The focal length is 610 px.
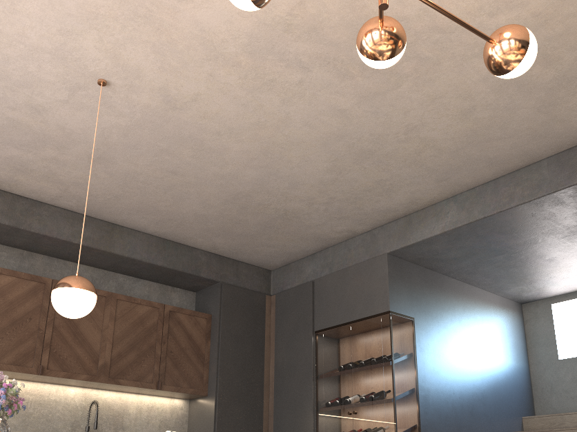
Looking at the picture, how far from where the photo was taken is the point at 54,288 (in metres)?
3.27

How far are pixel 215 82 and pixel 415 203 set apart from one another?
2288mm

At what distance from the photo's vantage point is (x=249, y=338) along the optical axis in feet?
21.1

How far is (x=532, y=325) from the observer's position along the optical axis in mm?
6914

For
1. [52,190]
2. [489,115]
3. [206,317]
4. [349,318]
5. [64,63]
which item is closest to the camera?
[64,63]

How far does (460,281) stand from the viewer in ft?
20.9

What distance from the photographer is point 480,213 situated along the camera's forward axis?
5017 mm

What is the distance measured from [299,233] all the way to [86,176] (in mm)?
2078

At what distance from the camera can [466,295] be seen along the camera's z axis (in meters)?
6.37

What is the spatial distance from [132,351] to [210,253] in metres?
1.38

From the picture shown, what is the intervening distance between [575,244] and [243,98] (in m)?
3.35

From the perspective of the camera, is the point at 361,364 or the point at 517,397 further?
the point at 517,397

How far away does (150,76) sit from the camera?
3.90m

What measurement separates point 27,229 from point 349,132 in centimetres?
291

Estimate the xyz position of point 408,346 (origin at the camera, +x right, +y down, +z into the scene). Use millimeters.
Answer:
(1101, 1188, 5468)

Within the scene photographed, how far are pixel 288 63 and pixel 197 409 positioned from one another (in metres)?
3.84

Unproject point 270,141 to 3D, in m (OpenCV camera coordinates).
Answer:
(-0.13, -0.54, 4.55)

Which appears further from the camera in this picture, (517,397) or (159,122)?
(517,397)

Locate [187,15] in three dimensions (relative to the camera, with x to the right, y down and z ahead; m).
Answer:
(-0.55, -1.08, 3.44)

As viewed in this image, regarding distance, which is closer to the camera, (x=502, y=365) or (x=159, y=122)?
(x=159, y=122)

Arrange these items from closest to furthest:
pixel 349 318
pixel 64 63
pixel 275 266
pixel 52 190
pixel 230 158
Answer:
1. pixel 64 63
2. pixel 230 158
3. pixel 52 190
4. pixel 349 318
5. pixel 275 266

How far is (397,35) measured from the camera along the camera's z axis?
7.72ft

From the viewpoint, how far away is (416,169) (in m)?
4.90
